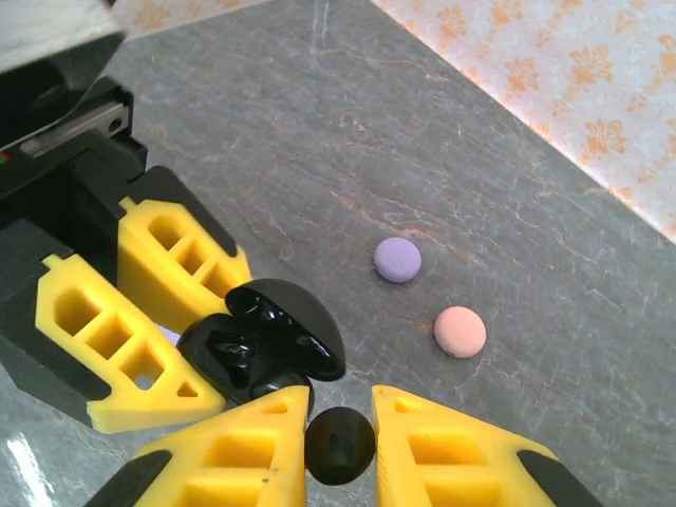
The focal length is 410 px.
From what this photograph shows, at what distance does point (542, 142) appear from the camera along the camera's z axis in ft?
1.899

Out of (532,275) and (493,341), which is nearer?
(493,341)

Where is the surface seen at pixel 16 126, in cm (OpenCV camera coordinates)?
(-6.9, -2.6, 8.7)

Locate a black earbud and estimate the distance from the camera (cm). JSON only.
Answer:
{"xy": [340, 447], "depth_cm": 8.3}

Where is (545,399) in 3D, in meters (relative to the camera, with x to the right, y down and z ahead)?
(0.193, 0.142, 0.388)

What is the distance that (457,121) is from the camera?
1.883ft

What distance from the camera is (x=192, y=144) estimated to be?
0.486 meters

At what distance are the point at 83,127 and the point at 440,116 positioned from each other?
51.6cm

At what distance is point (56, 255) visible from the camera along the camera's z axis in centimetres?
10.8

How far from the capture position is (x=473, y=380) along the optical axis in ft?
1.272

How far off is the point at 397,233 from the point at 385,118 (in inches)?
7.24

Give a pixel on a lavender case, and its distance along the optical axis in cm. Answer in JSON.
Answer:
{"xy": [398, 259], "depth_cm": 42.1}

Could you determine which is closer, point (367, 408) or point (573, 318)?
point (367, 408)

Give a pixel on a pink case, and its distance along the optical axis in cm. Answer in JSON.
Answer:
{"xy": [459, 331], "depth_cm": 39.0}

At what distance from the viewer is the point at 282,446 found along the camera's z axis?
6.6cm

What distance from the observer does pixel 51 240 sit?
4.29 inches

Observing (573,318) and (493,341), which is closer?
(493,341)

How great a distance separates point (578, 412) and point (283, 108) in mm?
477

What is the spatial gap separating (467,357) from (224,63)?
1.602 ft

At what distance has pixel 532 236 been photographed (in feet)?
1.601
